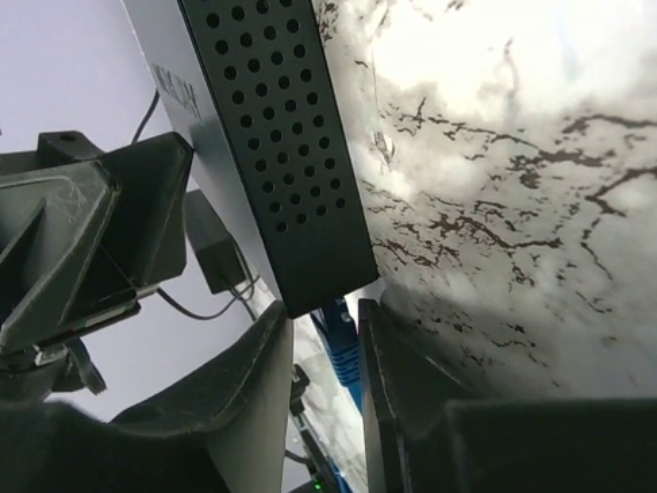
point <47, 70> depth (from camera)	25.2 in
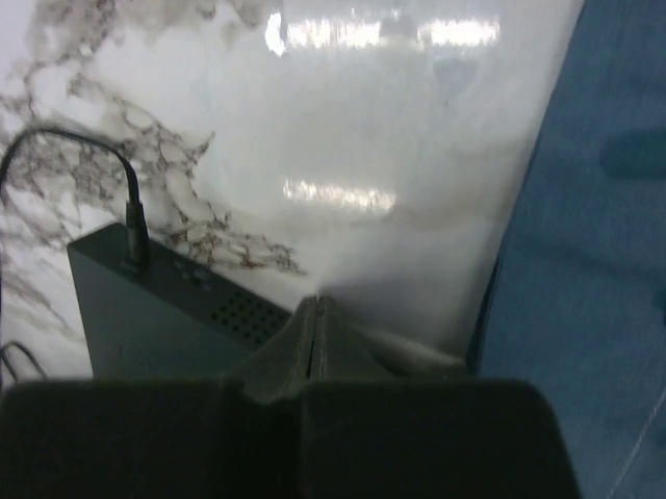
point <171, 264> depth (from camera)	6.7 in
